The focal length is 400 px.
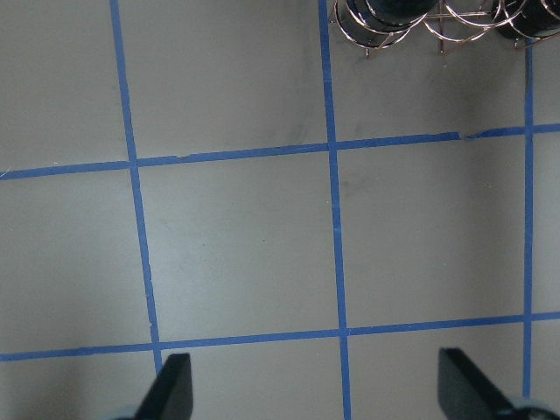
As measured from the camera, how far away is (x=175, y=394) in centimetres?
12.3

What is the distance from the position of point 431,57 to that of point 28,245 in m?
0.547

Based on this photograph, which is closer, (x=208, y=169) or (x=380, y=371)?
(x=208, y=169)

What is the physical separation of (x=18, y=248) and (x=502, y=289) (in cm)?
61.8

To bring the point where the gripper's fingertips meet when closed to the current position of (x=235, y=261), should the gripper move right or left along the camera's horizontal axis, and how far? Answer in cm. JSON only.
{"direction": "left", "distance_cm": 7.3}

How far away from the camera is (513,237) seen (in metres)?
0.505

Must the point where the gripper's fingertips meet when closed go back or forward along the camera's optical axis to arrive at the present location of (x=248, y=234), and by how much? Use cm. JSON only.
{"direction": "forward", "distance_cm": 34.8}

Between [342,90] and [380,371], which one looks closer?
[342,90]

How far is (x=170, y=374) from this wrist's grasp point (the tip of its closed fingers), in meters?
0.058

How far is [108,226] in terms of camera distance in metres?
0.507

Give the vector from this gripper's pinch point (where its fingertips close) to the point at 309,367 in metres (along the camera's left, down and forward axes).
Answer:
(-0.021, 0.150, 0.373)

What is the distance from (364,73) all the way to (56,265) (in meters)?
0.452

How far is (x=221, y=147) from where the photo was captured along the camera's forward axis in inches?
19.34

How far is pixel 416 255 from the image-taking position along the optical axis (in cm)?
50.9

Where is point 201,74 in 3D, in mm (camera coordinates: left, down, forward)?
(99, -157, 479)

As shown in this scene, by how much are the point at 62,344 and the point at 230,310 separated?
22.8cm

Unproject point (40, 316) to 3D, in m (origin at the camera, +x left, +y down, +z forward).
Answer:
(0.319, 0.142, 0.525)

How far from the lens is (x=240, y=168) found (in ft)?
1.623

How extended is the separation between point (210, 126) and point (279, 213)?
0.444ft

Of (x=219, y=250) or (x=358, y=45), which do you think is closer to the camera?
(x=358, y=45)

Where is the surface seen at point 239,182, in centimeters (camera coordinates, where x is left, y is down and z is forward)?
(5.6, -3.1, 49.7)

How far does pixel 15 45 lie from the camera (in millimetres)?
475

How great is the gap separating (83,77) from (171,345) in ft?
1.152

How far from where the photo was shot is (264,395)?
0.539 meters

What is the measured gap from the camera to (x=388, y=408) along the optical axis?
0.539 metres
